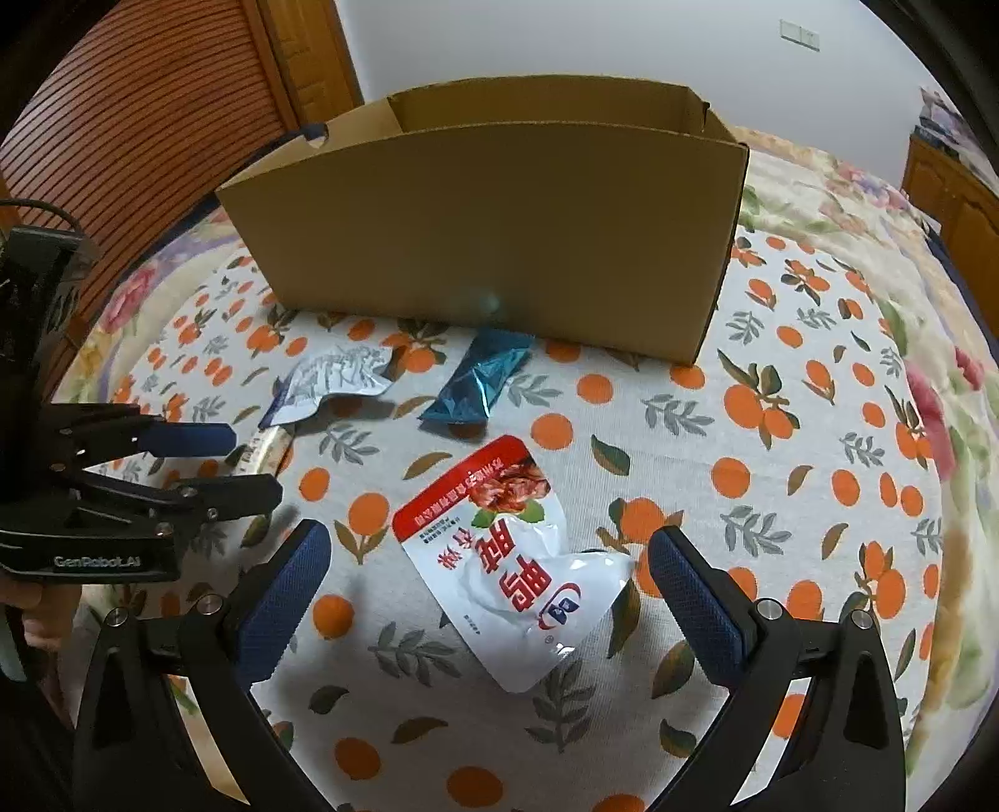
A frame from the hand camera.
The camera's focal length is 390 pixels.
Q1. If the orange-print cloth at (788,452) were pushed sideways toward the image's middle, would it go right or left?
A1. left

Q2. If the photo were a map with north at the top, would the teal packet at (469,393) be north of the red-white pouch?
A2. yes

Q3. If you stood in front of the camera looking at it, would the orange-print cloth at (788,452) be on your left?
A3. yes

